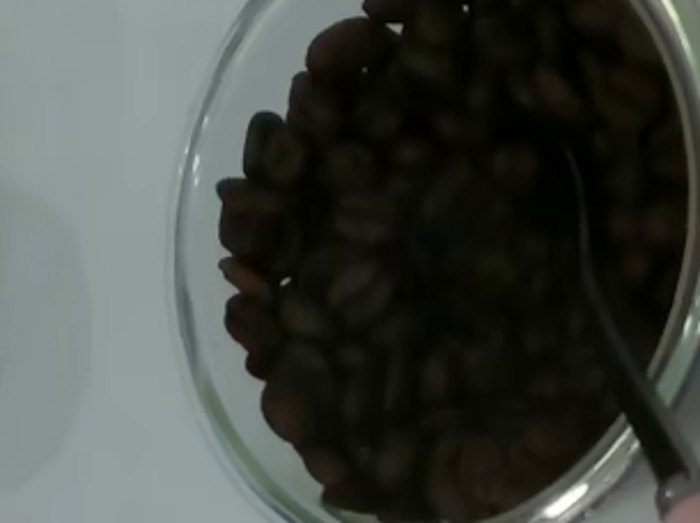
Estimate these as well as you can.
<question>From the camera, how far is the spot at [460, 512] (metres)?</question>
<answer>0.181 metres</answer>
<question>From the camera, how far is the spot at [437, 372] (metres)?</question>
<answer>0.194 metres</answer>
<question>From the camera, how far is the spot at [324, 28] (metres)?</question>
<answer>0.213 metres</answer>
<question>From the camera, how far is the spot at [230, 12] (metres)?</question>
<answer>0.324 metres</answer>
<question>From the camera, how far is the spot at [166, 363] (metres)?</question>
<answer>0.328 metres</answer>
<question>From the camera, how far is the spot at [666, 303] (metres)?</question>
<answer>0.178 metres</answer>
